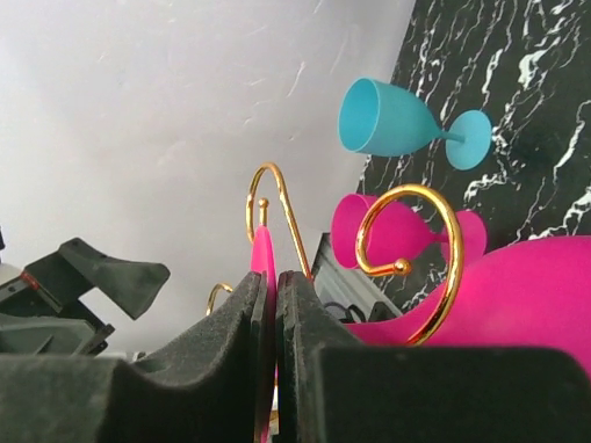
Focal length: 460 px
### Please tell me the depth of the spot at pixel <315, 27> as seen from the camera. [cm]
69.4 centimetres

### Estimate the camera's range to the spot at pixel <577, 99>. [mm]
442 millimetres

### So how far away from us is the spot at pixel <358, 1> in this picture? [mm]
699 millimetres

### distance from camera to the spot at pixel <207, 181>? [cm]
74.8 centimetres

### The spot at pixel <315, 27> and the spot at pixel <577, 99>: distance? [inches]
15.5 inches

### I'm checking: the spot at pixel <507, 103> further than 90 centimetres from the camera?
No

